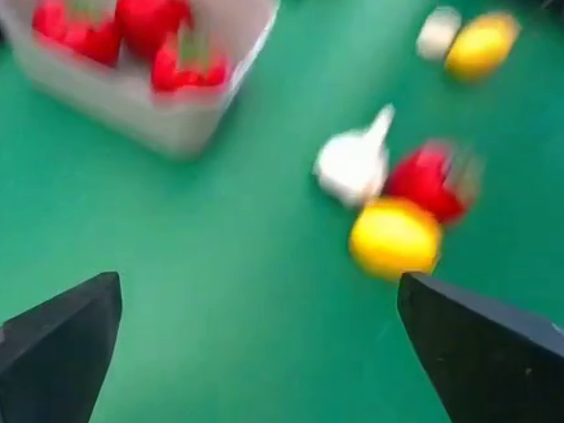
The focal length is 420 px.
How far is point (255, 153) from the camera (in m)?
0.381
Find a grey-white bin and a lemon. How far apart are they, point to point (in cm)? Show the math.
Grey-white bin: pixel (173, 122), depth ≈ 31.9 cm
Lemon: pixel (395, 233), depth ≈ 32.1 cm
Gap across the image ≈ 18.9 cm
Depth gap = 32.1 - 31.9 = 0.2 cm
Straight-line distance = √(gap across the image² + depth gap²) = √(18.9² + 0.2²) = 18.9 cm
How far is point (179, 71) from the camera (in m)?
0.323
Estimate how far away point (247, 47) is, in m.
0.386
